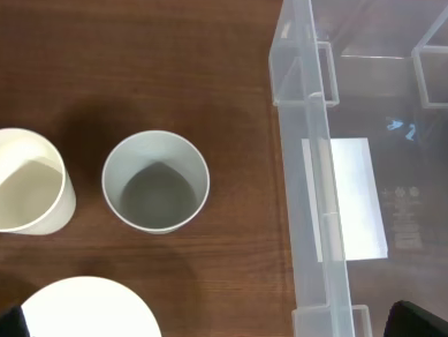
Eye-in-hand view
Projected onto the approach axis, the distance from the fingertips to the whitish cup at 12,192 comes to 22.1 cm.
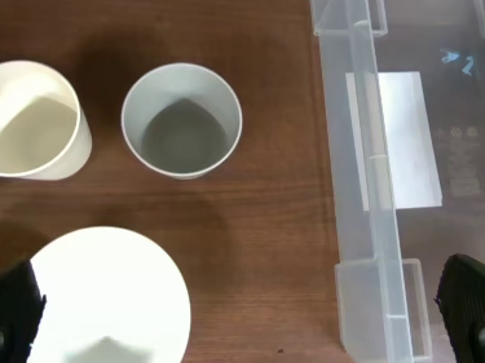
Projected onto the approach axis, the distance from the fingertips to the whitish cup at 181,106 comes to 24.8 cm.
